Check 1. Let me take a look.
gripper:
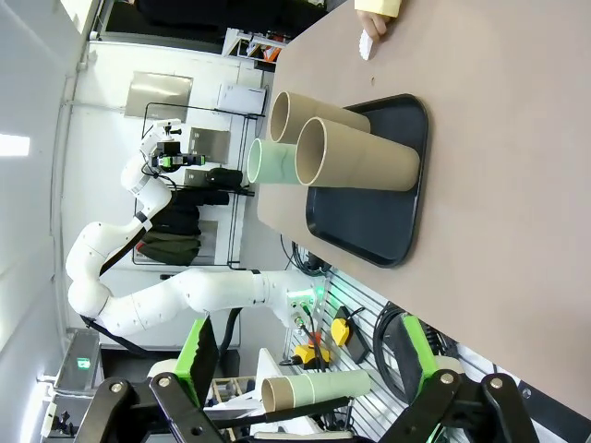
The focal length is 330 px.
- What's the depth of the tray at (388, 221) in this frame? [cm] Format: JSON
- {"answer_cm": 50.3}
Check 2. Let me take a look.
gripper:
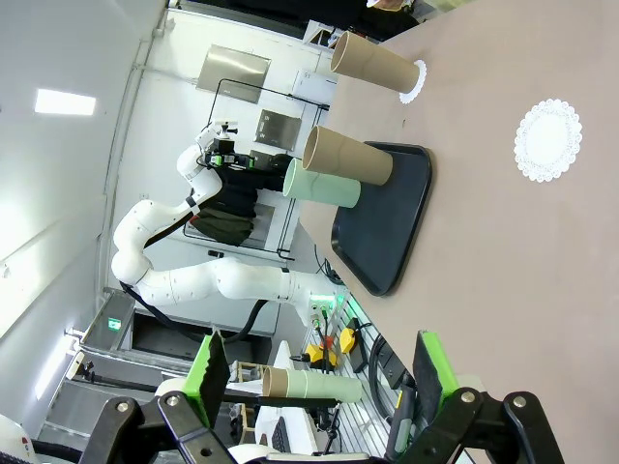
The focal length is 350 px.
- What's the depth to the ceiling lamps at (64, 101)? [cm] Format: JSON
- {"answer_cm": 238.6}
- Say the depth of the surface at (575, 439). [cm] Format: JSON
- {"answer_cm": 20.4}
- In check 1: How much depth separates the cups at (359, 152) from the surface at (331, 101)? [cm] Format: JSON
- {"answer_cm": 30.5}
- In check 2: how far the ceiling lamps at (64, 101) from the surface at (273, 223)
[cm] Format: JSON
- {"answer_cm": 293.9}
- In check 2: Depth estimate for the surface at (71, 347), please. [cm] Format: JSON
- {"answer_cm": 323.2}
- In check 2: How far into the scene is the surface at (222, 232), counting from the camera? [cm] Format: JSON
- {"answer_cm": 417.7}
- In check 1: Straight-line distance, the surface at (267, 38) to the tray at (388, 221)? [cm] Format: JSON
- {"answer_cm": 299.0}
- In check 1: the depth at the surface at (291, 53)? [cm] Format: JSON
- {"answer_cm": 92.4}
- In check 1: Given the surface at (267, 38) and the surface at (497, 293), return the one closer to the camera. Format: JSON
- {"answer": "surface at (497, 293)"}
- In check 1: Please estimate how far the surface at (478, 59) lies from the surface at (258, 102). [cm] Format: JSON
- {"answer_cm": 398.8}
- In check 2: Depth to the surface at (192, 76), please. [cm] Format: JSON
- {"answer_cm": 385.7}
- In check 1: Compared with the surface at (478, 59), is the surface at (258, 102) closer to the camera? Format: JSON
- {"answer": false}
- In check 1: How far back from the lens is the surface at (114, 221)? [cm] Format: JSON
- {"answer_cm": 384.3}
